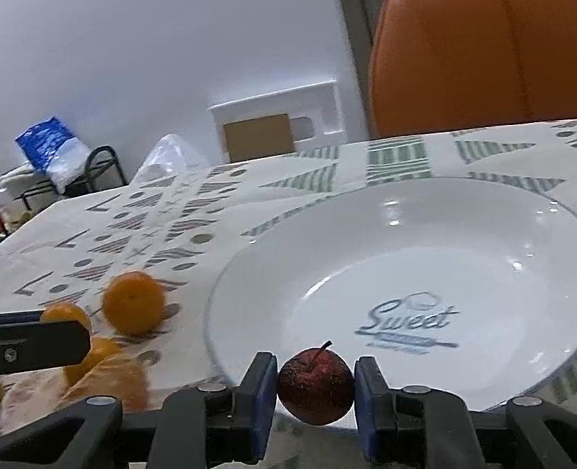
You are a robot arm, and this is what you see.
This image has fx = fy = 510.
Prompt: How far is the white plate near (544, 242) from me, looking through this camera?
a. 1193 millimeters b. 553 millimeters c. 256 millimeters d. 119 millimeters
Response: c

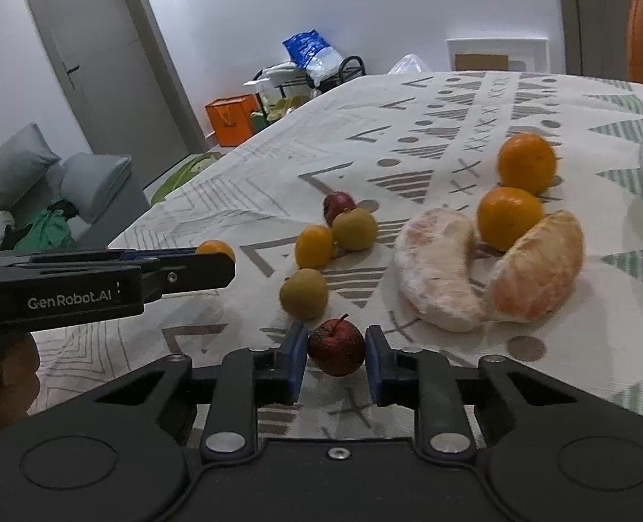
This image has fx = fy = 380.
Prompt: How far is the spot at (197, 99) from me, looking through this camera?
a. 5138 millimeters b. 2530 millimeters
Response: b

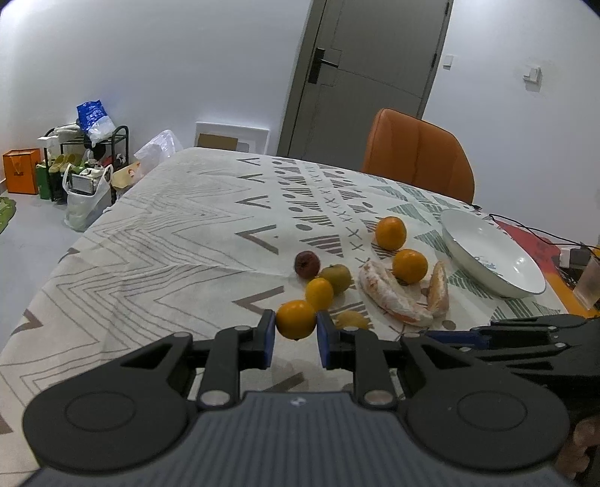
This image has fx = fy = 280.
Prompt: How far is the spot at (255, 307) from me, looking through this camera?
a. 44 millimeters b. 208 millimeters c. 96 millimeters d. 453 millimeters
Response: b

